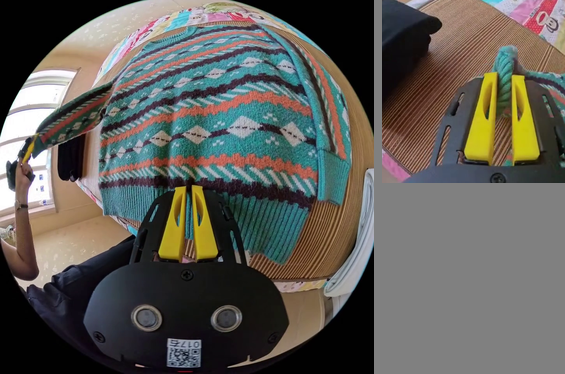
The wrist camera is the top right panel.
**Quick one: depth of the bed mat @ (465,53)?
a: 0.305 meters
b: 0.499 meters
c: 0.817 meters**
b

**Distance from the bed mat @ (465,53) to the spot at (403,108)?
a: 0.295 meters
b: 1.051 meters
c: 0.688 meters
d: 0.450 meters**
a

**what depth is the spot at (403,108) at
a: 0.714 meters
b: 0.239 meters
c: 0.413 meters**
c

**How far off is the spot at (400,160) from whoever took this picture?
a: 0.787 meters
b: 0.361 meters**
b

